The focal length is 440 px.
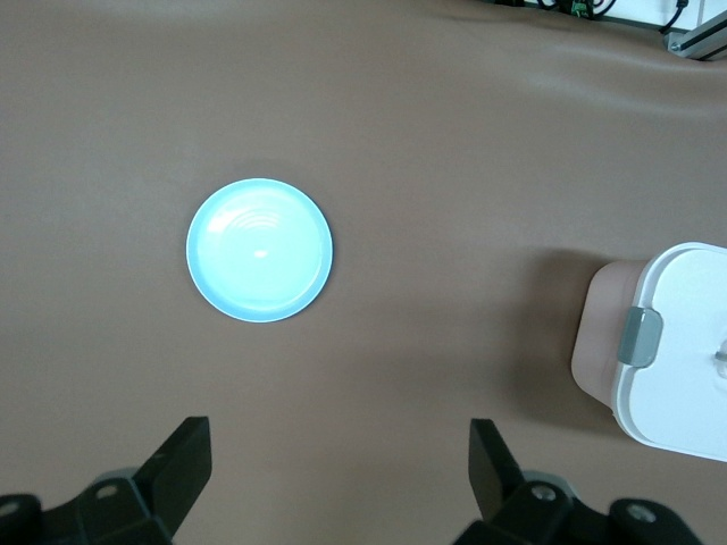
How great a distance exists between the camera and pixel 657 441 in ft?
1.62

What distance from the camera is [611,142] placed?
631 mm

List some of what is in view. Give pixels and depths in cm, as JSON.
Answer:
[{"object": "blue plate", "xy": [260, 251], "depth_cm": 57.7}]

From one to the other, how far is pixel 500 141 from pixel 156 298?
511 millimetres

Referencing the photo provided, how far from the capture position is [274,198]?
1.877 feet

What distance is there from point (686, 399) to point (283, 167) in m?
0.56

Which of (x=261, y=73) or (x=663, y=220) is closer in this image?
(x=261, y=73)

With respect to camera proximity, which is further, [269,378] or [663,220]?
[663,220]

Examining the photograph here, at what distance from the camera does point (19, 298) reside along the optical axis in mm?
553

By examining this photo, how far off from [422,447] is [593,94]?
560 mm

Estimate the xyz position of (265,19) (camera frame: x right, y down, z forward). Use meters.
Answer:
(-0.132, -0.335, 0.568)

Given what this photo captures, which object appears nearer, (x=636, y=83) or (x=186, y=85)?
(x=186, y=85)

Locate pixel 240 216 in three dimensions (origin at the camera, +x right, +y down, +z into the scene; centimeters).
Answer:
(-16.4, -7.9, 57.0)

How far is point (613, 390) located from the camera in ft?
1.64

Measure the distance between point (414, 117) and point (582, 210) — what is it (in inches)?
10.89

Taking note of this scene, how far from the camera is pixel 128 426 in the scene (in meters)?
0.58

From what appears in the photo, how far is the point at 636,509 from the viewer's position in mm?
96

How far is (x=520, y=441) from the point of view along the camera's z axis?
0.64m
